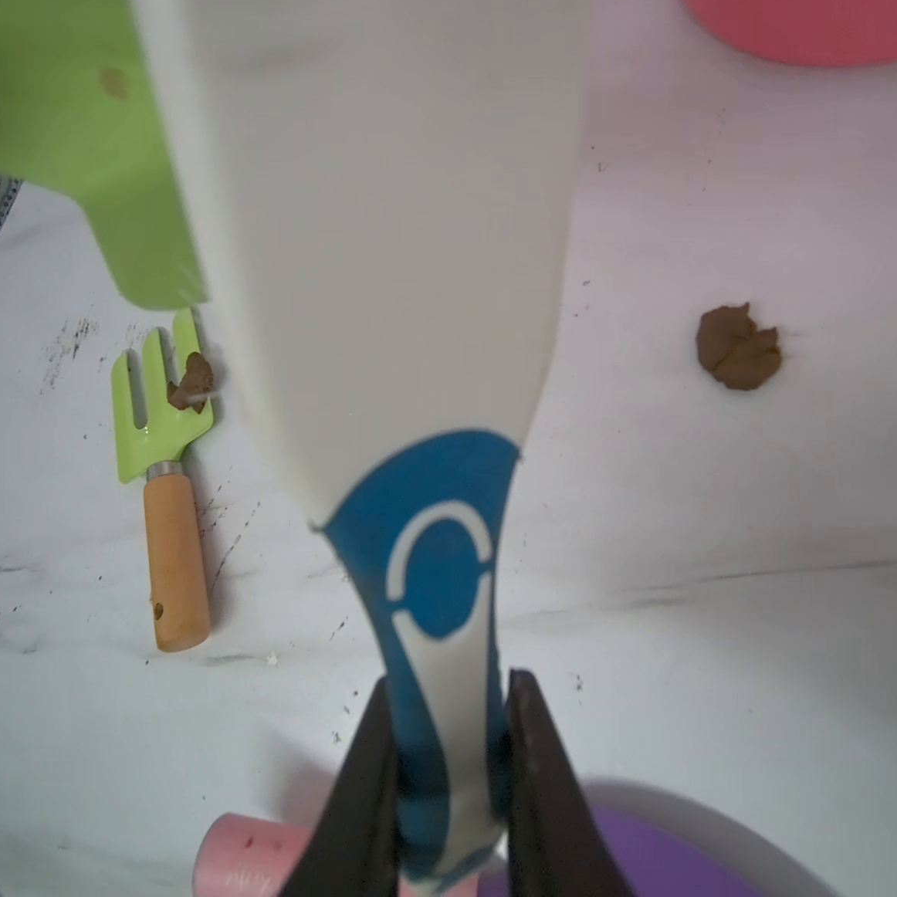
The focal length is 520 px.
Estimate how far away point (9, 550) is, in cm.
33.2
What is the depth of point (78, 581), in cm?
30.0
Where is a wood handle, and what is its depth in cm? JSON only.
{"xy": [175, 557], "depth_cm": 24.5}
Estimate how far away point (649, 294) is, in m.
0.21
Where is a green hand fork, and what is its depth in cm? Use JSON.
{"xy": [150, 448], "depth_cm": 28.9}
